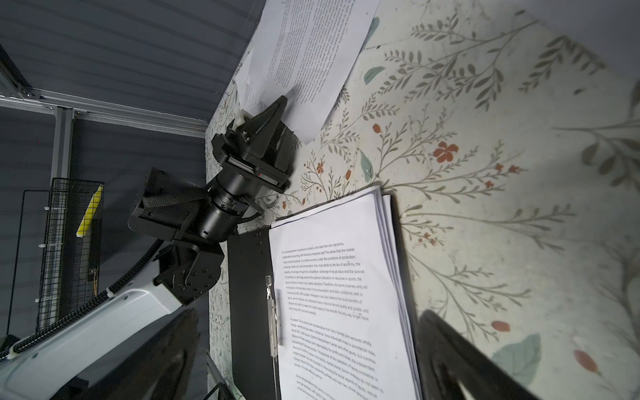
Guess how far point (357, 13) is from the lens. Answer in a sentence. Point (357, 13) sits 22.1 cm from the camera.
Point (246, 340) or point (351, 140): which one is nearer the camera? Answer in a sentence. Checking point (246, 340) against point (351, 140), the one with less depth is point (351, 140).
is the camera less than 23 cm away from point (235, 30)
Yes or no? no
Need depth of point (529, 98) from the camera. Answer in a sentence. Measured from the camera, point (529, 98) is 12.0 cm away.
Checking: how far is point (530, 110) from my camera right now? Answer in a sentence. As far as I can tell, point (530, 110) is 12.0 cm from the camera.
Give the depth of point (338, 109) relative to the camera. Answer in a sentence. From the viewpoint of this photo, point (338, 109) is 24.3 cm away.
